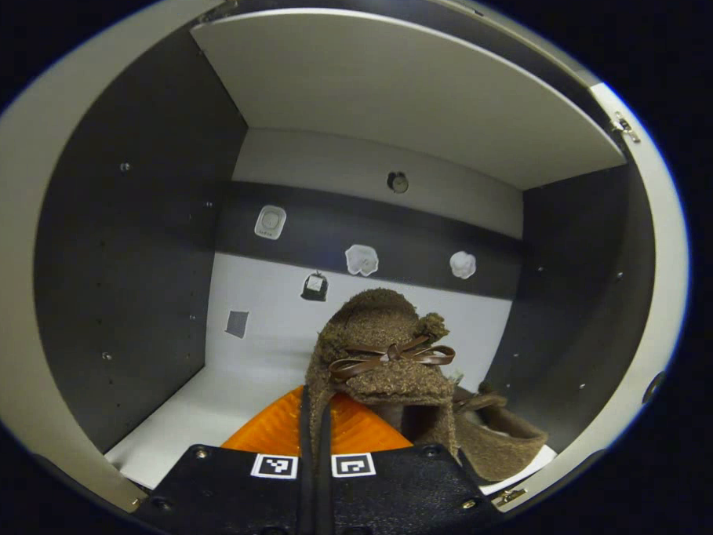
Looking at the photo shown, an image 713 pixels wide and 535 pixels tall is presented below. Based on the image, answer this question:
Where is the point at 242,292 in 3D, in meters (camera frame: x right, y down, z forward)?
(-0.149, 0.038, 0.305)

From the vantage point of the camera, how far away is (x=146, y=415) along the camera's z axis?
141mm

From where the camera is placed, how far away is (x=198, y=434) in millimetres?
160

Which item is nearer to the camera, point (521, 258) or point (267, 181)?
point (267, 181)

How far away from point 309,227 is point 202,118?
0.198 metres

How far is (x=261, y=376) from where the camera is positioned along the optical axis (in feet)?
1.043

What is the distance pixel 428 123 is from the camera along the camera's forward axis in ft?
0.836

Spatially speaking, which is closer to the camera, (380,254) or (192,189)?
(192,189)

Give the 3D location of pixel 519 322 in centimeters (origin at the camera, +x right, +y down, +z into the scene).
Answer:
(26.8, 9.4, 33.4)

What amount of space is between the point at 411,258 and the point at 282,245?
17.0cm

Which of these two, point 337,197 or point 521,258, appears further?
point 521,258

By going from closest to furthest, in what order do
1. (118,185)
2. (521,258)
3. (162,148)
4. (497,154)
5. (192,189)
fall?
(118,185), (162,148), (192,189), (497,154), (521,258)

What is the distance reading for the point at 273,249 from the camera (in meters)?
0.306

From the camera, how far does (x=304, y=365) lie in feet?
1.061

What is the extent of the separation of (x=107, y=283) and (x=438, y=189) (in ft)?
1.280

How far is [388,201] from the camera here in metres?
0.323

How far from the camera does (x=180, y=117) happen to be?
135mm

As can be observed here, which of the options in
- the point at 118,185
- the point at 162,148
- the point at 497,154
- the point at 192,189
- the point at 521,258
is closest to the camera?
the point at 118,185

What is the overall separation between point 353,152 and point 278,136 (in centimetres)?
10.9

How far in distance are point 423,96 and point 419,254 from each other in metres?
0.226

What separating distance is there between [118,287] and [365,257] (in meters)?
0.274

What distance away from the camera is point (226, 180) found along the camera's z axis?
276 millimetres

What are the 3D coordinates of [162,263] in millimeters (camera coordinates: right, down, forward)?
(-174, -5, 178)
